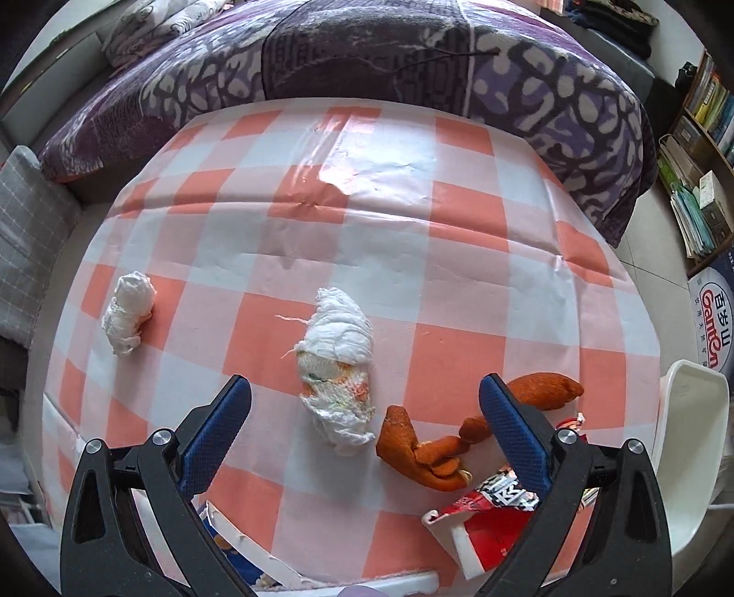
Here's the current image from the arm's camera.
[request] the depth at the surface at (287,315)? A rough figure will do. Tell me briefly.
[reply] It's about 17 cm away.
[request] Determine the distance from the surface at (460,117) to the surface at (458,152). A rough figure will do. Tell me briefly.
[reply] About 8 cm apart.
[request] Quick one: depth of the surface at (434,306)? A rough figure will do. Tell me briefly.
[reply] It's roughly 16 cm from the lens.
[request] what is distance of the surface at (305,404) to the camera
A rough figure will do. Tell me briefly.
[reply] About 13 cm from the camera.
